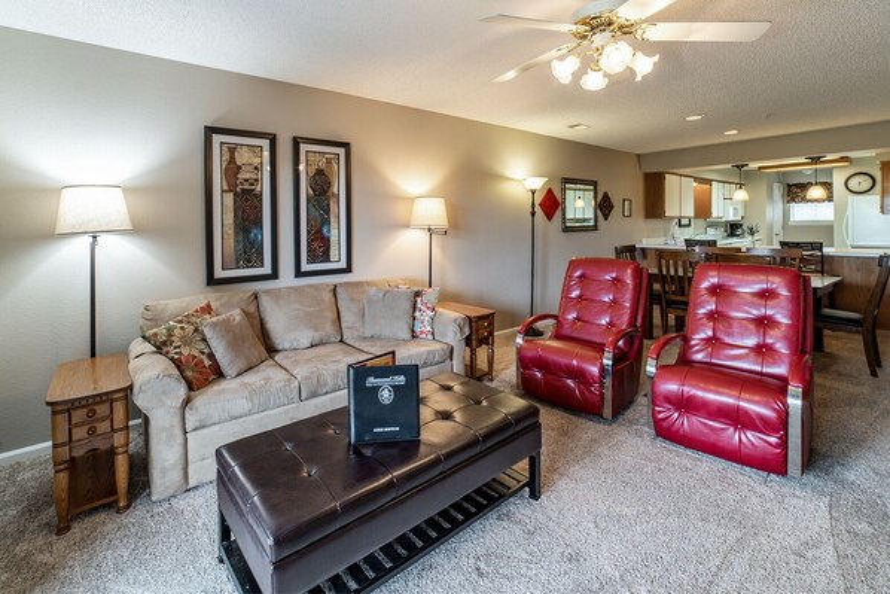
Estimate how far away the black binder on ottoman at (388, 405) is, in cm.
188.8
